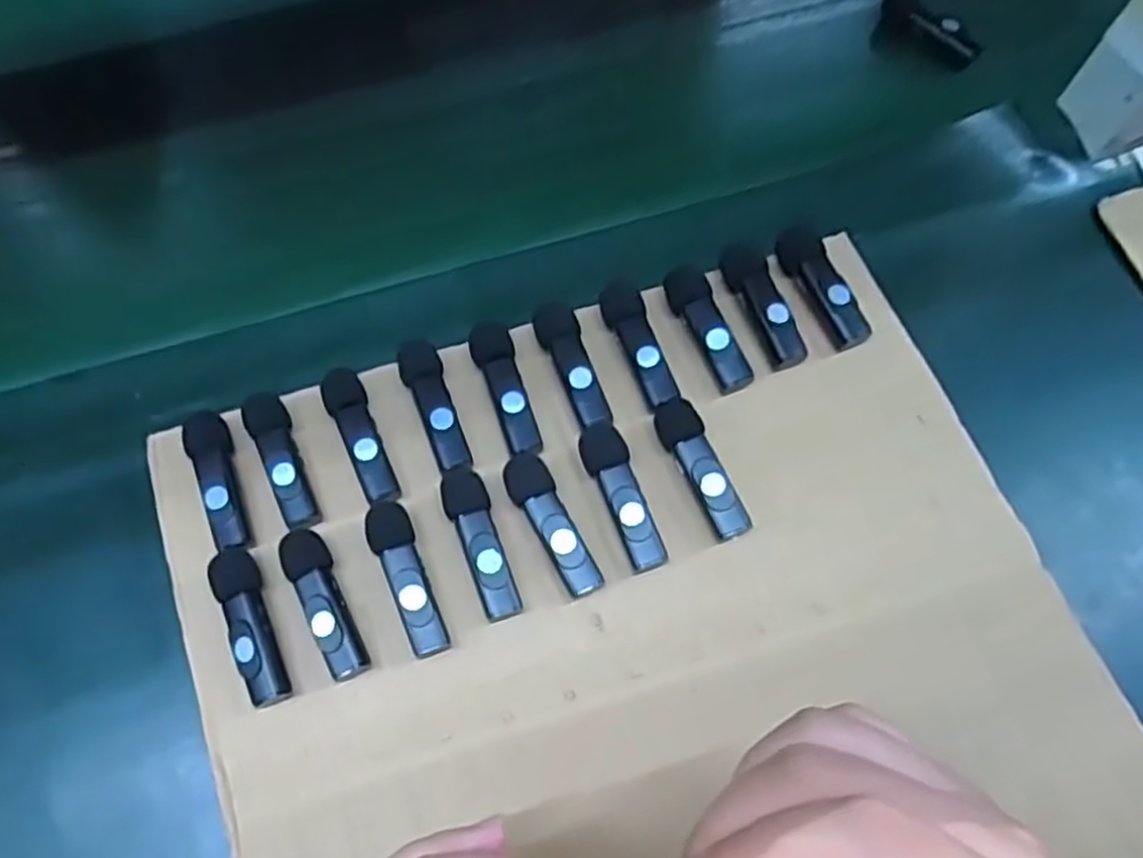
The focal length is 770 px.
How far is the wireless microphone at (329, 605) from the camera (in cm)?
31.4
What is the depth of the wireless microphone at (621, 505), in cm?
32.6
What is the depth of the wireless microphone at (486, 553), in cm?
32.3
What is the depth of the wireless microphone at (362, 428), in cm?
33.8
